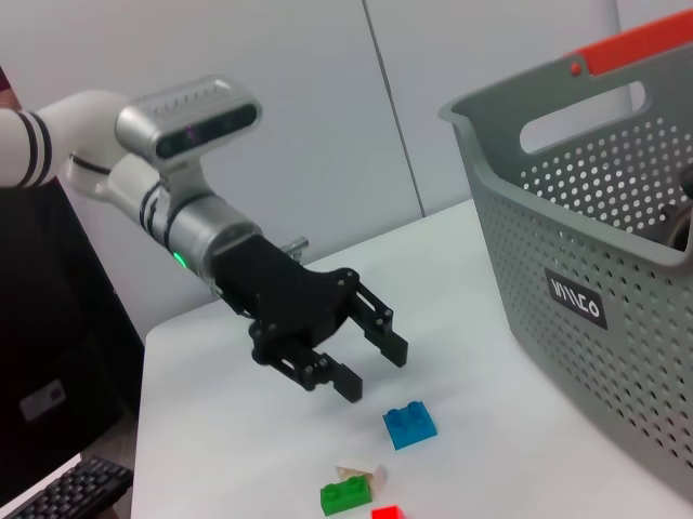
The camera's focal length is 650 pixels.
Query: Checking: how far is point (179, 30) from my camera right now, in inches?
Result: About 29.2 in
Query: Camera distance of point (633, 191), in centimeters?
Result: About 55.4 cm
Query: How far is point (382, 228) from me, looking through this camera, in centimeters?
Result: About 86.8 cm
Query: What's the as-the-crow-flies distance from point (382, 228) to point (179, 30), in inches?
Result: About 13.5 in
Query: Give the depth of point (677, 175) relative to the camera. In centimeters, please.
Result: About 55.4 cm
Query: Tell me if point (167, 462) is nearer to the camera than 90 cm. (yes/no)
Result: Yes
